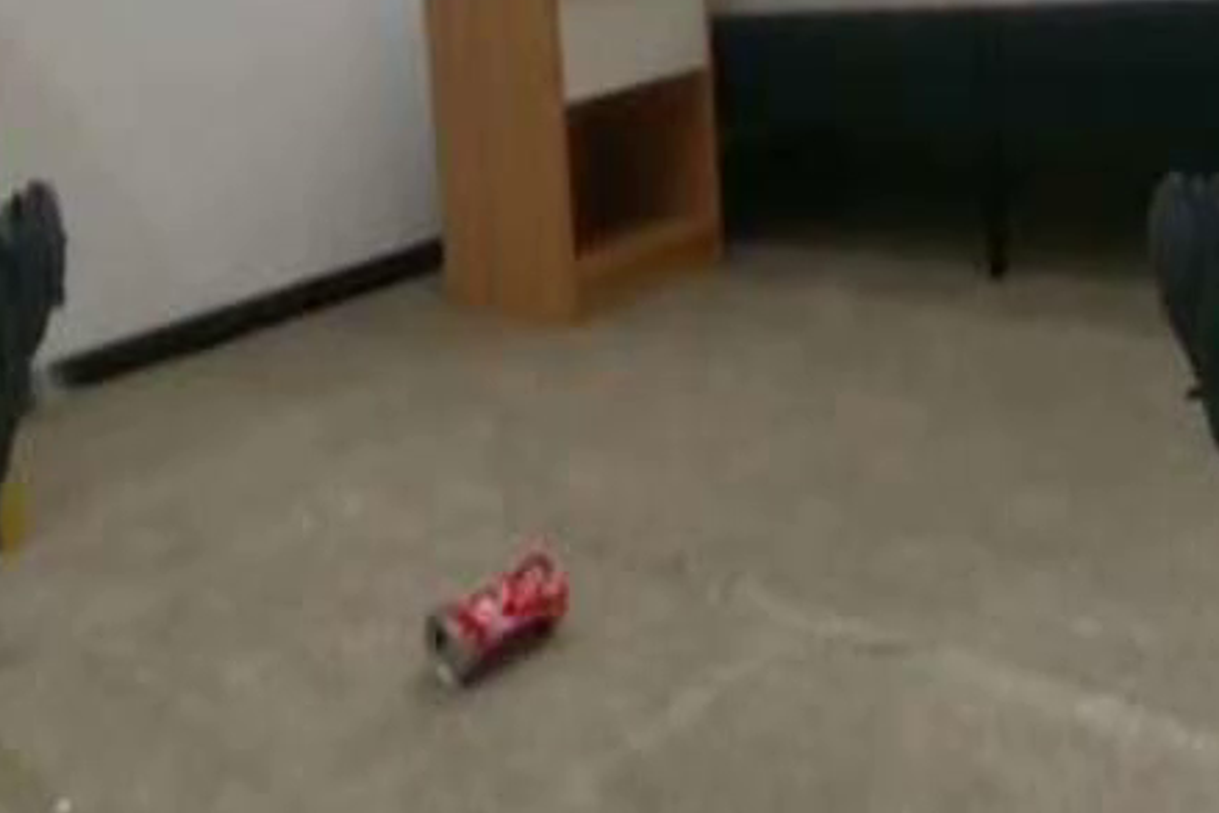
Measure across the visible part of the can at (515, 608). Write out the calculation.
True size ≈ 14.1 cm
Endpoints: (432, 660), (565, 579)
Size in the image = √((565 − 432)² + (660 − 579)²) = 156 px
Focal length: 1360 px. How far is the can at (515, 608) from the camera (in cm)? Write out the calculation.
Distance = focal length × true size / size in the image = 1360 × 14.1 / 156 = 122.9 cm
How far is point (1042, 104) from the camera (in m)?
2.175
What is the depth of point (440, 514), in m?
1.605
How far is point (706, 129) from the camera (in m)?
2.484
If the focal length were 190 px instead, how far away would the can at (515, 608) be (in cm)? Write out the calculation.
Distance = focal length × true size / size in the image = 190 × 14.1 / 156 = 17.2 cm
